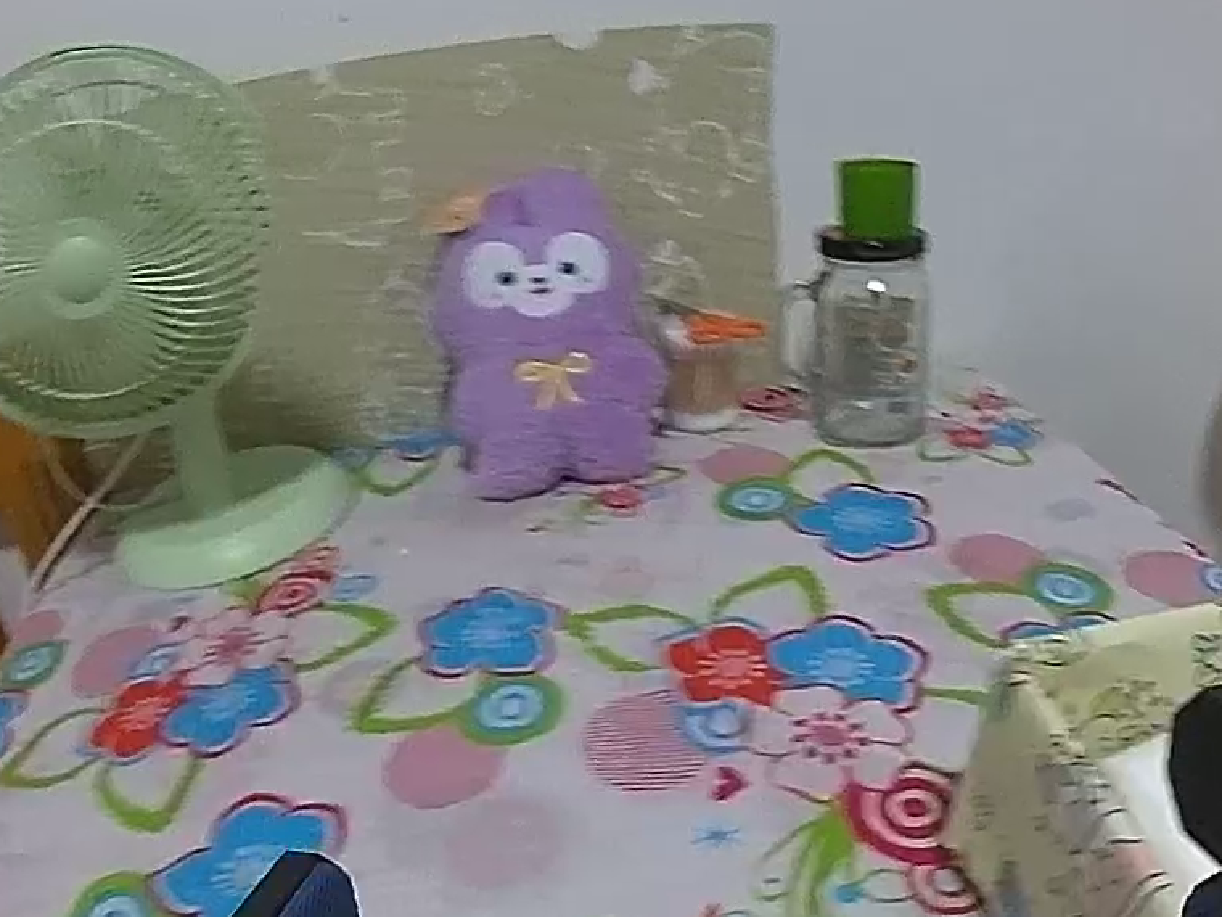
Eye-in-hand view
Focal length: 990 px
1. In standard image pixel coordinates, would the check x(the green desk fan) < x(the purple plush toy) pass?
yes
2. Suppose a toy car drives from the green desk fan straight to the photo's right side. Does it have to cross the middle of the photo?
yes
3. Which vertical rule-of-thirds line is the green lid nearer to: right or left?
right
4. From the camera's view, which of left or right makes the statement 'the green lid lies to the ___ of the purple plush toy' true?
right
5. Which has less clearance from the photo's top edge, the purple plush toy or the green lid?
the green lid
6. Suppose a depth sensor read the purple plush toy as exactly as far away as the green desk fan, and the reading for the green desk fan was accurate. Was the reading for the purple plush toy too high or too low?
too low
